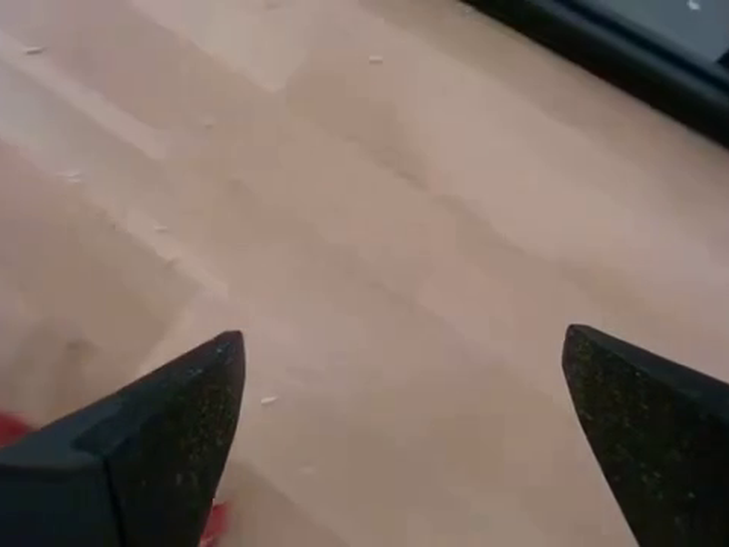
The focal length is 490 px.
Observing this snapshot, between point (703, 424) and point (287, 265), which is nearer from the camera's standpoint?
point (703, 424)

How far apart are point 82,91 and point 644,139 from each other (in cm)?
27.8

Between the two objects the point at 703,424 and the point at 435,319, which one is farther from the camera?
the point at 435,319

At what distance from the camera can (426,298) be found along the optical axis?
0.712 ft

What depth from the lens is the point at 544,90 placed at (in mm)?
246

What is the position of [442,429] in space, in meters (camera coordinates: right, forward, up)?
(0.032, 0.203, -0.064)

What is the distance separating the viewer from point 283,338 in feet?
0.694

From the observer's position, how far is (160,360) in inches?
8.20

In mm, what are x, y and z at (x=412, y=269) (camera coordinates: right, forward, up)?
(21, 220, 2)

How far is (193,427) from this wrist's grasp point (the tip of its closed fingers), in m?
0.047

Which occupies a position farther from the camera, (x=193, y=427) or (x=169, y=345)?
(x=169, y=345)

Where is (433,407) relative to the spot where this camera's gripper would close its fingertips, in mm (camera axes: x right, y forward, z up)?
(20, 95, -37)

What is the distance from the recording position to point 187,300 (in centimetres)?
21.6

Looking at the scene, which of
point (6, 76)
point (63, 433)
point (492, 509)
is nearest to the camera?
point (63, 433)

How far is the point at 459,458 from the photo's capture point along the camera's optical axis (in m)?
0.200

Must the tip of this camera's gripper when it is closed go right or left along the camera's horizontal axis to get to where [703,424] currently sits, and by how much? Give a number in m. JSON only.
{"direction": "right", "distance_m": 0.038}

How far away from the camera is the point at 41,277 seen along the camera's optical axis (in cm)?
21.8

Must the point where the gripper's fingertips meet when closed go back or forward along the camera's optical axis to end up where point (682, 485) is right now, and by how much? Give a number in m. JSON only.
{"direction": "back", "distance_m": 0.036}

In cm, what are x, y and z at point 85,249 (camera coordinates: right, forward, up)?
(-12.6, 22.1, 1.1)

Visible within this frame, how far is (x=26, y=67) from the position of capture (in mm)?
248

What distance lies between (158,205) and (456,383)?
6.13 inches

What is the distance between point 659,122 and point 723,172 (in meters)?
0.037

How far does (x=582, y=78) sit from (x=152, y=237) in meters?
0.222

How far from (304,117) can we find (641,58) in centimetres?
16.2

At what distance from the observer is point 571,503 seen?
0.196 metres

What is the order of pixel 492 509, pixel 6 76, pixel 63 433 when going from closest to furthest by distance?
1. pixel 63 433
2. pixel 492 509
3. pixel 6 76
